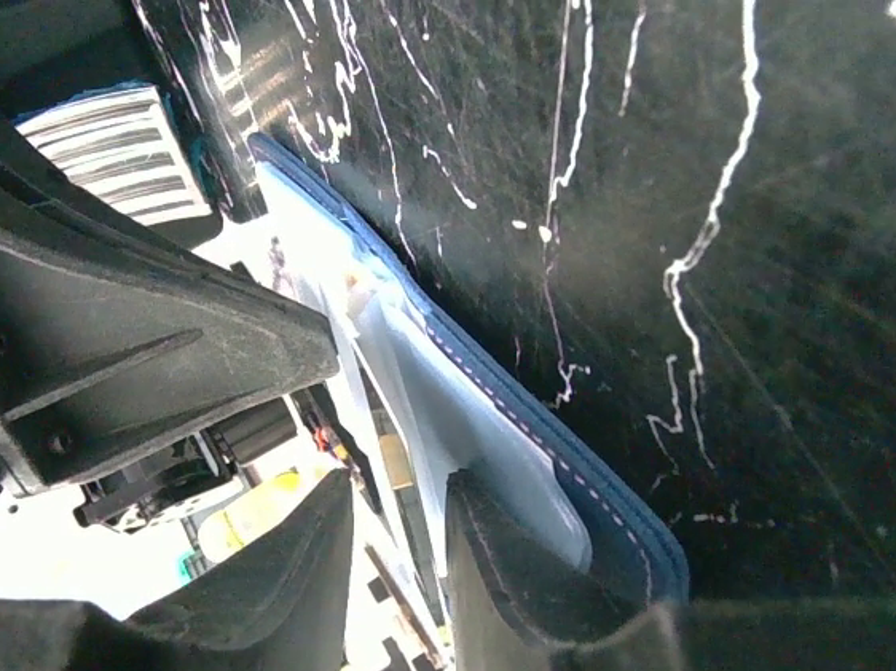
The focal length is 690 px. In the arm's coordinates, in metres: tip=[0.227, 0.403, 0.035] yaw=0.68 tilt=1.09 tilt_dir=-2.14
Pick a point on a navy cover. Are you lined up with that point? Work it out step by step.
Navy cover: pixel (598, 478)
Where the gripper would land, going straight down: (425, 462)
Gap right in the picture ≈ 0.027 m
Gap up in the picture ≈ 0.053 m, ignoring height (the point only appears below the landing spot because of the viewpoint)
Picture right, in the arm's axes = (cos(yaw), sin(yaw)) = (cos(0.68), sin(0.68)) = (0.778, 0.629)
Picture up, in the arm's axes = (-sin(yaw), cos(yaw)) = (-0.629, 0.778)
Move = gap right × picture right + gap up × picture up = 0.027 × (0.778, 0.629) + 0.053 × (-0.629, 0.778) = (-0.012, 0.058) m
Target = tip + move = (0.227, 0.403) + (-0.012, 0.058) = (0.215, 0.461) m
Distance to move = √((-0.012)² + 0.058²) = 0.059 m
Lined up (within 0.02 m)? 0.059 ≥ 0.02, so no
